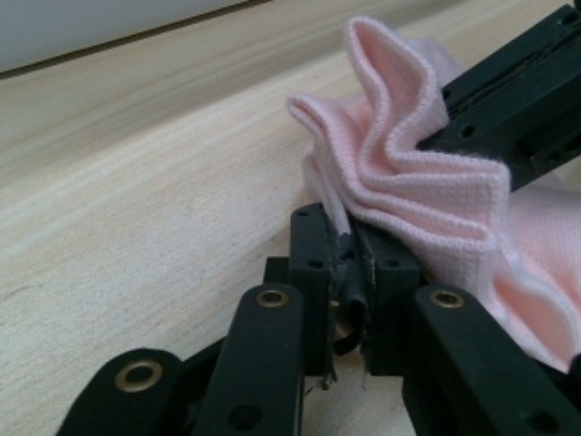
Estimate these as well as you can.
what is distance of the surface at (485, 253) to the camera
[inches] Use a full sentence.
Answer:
The surface at (485, 253) sits 2.8 in from the camera.
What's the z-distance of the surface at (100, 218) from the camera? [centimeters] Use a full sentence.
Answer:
The range from the camera to the surface at (100, 218) is 11.2 cm.
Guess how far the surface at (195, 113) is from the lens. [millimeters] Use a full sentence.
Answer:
The surface at (195, 113) lies at roughly 138 mm from the camera.
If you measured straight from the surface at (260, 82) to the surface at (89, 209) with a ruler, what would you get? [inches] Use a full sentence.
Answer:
The Euclidean distance from the surface at (260, 82) to the surface at (89, 209) measures 3.1 in.
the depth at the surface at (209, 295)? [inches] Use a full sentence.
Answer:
The z-distance from the camera to the surface at (209, 295) is 4.1 in.
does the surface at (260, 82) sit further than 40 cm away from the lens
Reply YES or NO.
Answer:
NO
